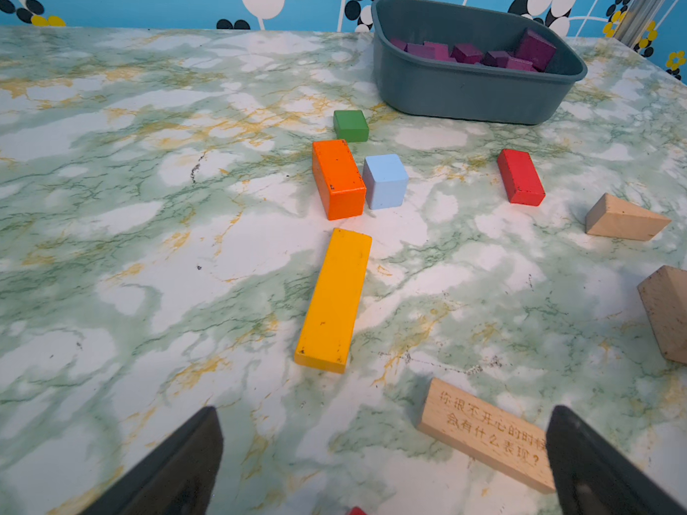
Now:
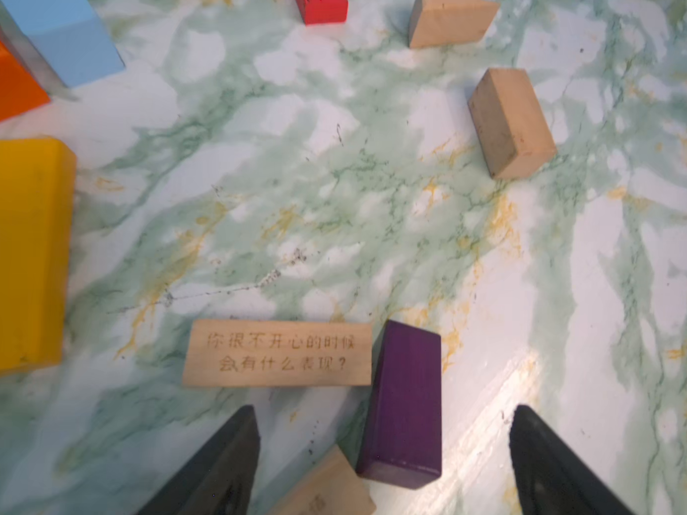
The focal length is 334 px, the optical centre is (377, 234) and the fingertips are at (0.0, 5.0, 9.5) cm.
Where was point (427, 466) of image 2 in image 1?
out of view
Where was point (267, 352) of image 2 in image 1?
[479, 423]
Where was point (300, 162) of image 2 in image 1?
[501, 293]
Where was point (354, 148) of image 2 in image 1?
[541, 295]
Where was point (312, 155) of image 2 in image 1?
[510, 291]
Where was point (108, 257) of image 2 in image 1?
[377, 315]
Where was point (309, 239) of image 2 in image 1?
[505, 352]
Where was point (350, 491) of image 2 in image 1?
out of view
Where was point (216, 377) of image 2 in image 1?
[444, 426]
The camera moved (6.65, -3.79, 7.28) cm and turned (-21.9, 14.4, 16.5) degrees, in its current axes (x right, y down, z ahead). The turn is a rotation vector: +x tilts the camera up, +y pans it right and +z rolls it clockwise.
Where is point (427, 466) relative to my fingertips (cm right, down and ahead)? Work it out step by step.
Same point in image 1: out of view, so can't triangulate
Depth by eye ~ 13.3 cm
Right of the camera ~ 2.0 cm
Down from the camera ~ 8.7 cm
Offset = (right, down, depth) - fingertips = (2.0, 8.7, 13.3) - (0.0, 5.0, 9.5) = (2.0, 3.7, 3.8) cm
Would the fingertips close on that exact spot? no
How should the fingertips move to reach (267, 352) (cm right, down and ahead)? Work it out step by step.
Same point in image 1: (479, 423)
Lens distortion: small
With the camera's turn undone = (479, 423) rotated by (21.9, -14.4, -16.5) degrees = (411, 256)
Disparity in x = 411 - 267 = 144 px
Pixels from centre = 411 - 377 = 34 px
Depth = (focal length * move right - pixels from centre * move ahead) / disparity = (334 * 6.65 - 34 * 7.28) / 144 = (2221.1 - 247.52) / 144 = 1973.58 / 144 = 13.7 cm
Right of the camera ~ -4.5 cm
Down from the camera ~ 4.5 cm
Offset = (right, down, depth) - fingertips = (-4.5, 4.5, 13.7) - (0.0, 5.0, 9.5) = (-4.5, -0.5, 4.2) cm
Would the fingertips close on that exact spot? no
